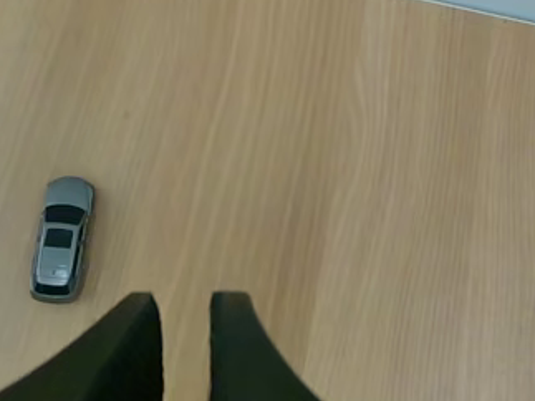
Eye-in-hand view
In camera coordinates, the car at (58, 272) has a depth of 33.1 cm.
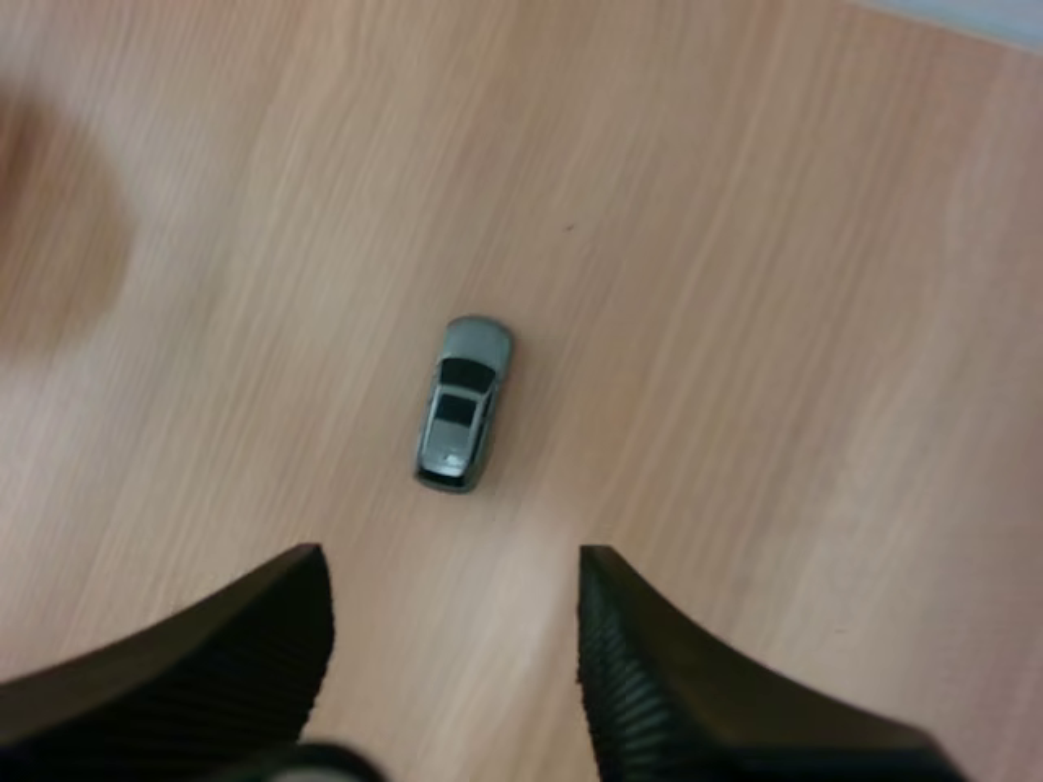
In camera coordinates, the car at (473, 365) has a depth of 23.6 cm.
